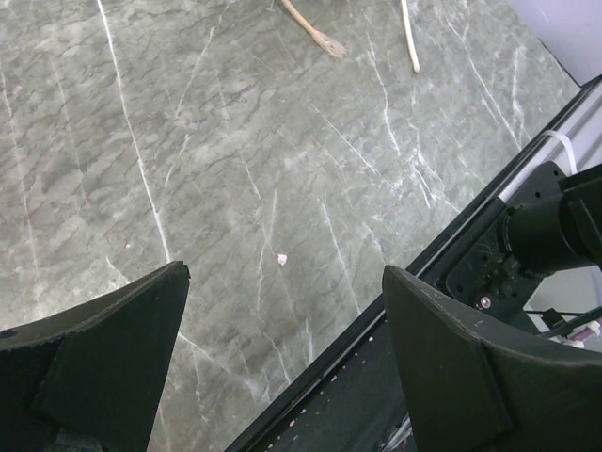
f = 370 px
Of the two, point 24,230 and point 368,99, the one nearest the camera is point 24,230.
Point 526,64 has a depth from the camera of 16.7 inches.
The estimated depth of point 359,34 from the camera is 14.3 inches.
